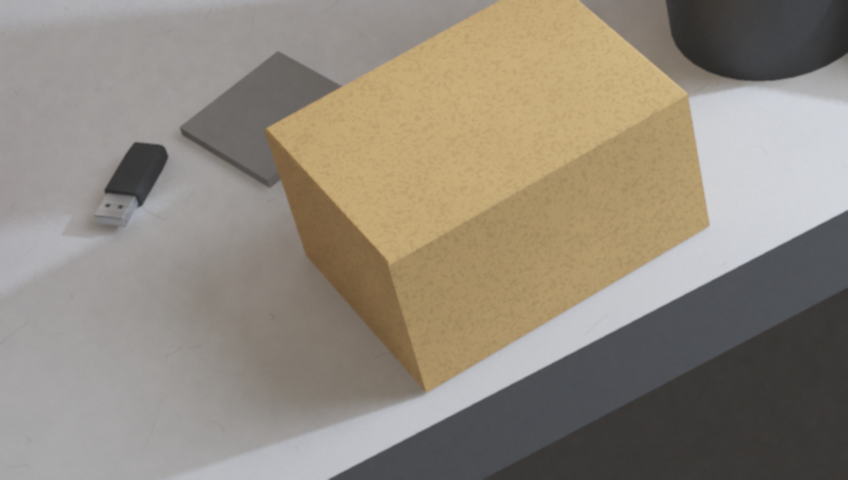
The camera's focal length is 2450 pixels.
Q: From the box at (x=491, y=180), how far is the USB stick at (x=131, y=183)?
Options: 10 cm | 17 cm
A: 17 cm
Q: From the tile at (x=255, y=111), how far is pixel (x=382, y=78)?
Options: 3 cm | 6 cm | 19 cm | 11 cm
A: 11 cm
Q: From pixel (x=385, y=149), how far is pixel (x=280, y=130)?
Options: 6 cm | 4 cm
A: 4 cm
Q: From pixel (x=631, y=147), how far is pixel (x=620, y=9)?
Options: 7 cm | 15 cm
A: 15 cm
